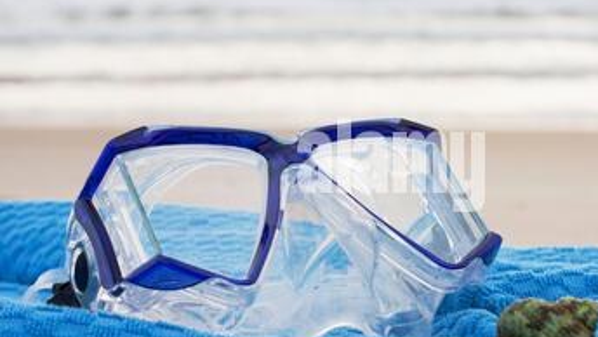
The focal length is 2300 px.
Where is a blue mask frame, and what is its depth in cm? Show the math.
Position in the image: (275, 160)
Opposite edges: (73, 212), (494, 233)
Span in pixels = sqrt((494 - 73)^2 + (233 - 212)^2) = 422 px
Actual span ≈ 16.1 cm
Distance from the camera = focal length * actual span / span in pixels = 2300 * 16.1 / 422 = 87.7 cm
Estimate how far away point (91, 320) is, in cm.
83.3
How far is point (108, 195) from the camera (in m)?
0.90
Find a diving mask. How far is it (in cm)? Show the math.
Position in the image: (272, 231)
Opposite edges: (70, 235), (494, 235)
Span in pixels = 494 - 70 = 424 px
Actual span ≈ 16.3 cm
Distance from the camera = focal length * actual span / span in pixels = 2300 * 16.3 / 424 = 88.4 cm
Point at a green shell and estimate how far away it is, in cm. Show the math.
Position in the image: (550, 329)
Opposite edges: (498, 332), (597, 327)
Span in pixels = sqrt((597 - 498)^2 + (332 - 327)^2) = 99 px
Actual span ≈ 3.4 cm
Distance from the camera = focal length * actual span / span in pixels = 2300 * 3.4 / 99 = 79.0 cm
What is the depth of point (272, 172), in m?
0.87
